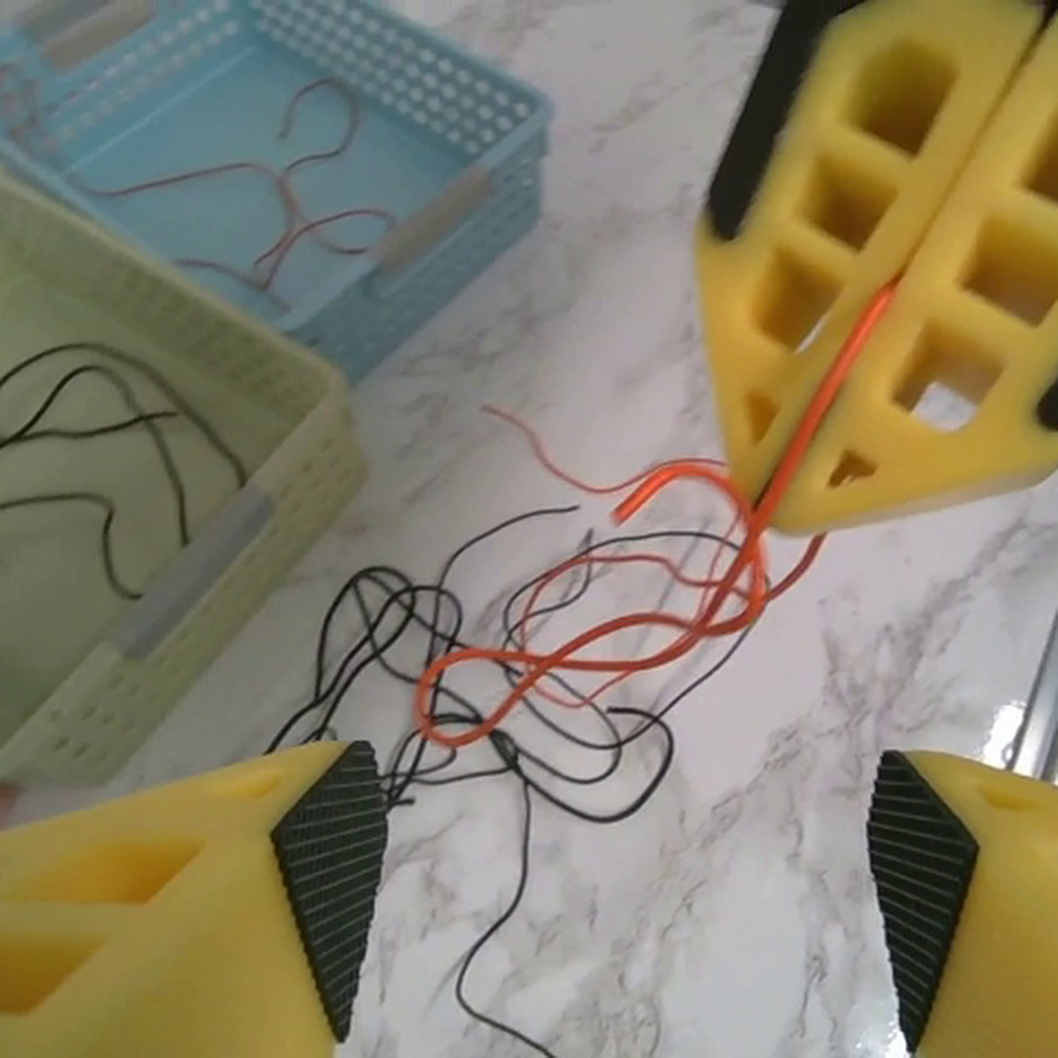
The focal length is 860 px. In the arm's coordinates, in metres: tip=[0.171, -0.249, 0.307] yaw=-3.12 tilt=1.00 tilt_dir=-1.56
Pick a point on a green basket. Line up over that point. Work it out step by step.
Green basket: at (3, 682)
Spot straight below the gripper: (620, 930)
Error right in the image ≈ -0.291 m
Error up in the image ≈ 0.098 m
Image right, in the arm's axes = (cos(yaw), sin(yaw)) = (cos(-3.12), sin(-3.12)) = (-1.000, -0.022)
Image up, in the arm's axes = (-sin(yaw), cos(yaw)) = (0.022, -1.000)
Move = error right · image right + error up · image up = -0.291 · (-1.000, -0.022) + 0.098 · (0.022, -1.000) = (0.293, -0.092) m
Target = tip + move = (0.171, -0.249) + (0.293, -0.092) = (0.464, -0.341) m
Length of the move = √(0.293² + (-0.092)²) = 0.307 m
Already lined up (within 0.02 m)? 0.307 ≥ 0.02, so no
